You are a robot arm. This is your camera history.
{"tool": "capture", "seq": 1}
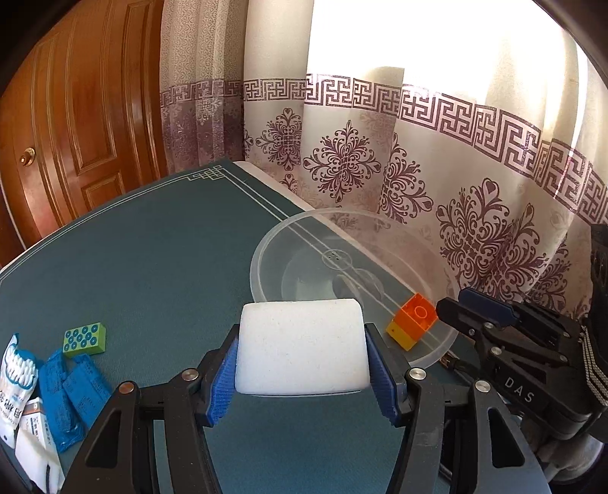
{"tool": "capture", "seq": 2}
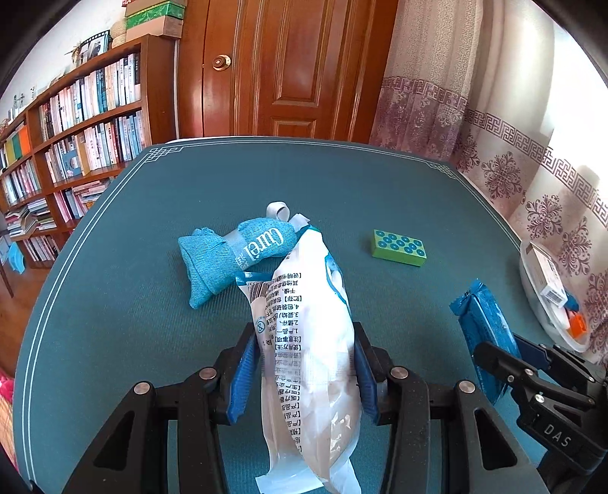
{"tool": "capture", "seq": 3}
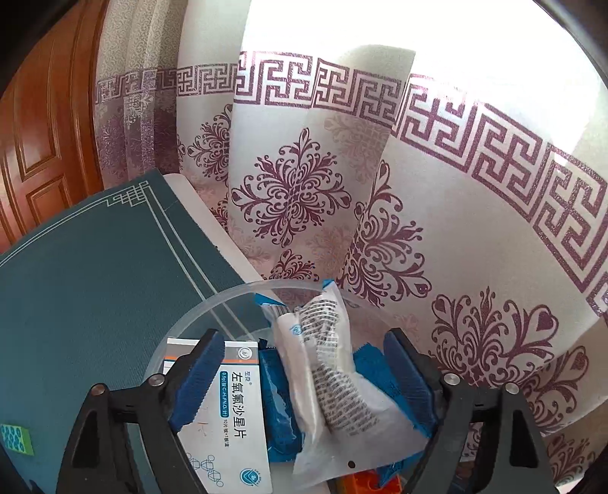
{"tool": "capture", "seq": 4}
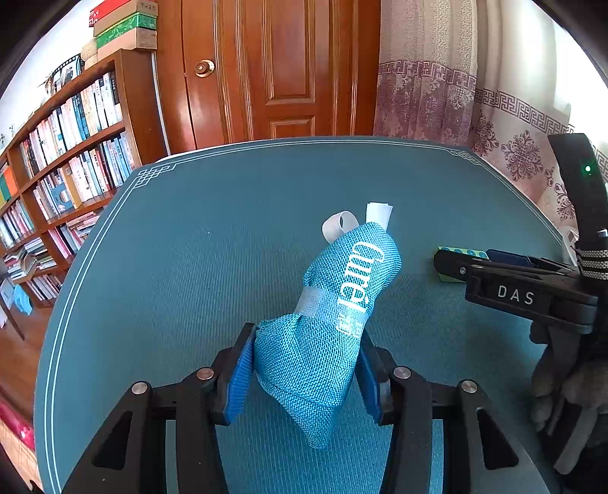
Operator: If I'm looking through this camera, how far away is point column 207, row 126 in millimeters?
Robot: ~727 mm.
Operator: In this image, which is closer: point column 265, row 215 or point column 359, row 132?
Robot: Point column 265, row 215.
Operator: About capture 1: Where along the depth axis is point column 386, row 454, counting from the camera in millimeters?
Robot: ~133 mm.
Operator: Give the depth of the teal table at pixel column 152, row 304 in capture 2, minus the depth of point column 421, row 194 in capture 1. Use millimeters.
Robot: -92 mm.
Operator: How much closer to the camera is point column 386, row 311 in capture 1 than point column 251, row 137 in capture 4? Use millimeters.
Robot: 561 mm.
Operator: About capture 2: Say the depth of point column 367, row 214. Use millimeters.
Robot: ~289 mm.
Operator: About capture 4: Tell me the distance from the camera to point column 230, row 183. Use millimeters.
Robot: ~279 mm.
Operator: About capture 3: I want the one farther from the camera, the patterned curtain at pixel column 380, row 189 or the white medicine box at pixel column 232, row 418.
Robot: The patterned curtain.
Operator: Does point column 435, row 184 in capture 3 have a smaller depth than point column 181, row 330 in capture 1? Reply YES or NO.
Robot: YES.
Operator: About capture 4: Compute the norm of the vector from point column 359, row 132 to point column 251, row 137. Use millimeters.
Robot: ~445 mm.
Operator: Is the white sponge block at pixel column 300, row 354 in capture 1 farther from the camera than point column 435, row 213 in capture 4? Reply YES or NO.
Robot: NO.
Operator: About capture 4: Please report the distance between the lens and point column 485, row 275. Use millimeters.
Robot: ~99 mm.
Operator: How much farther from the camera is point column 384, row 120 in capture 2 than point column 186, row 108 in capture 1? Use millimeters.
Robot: 243 mm.
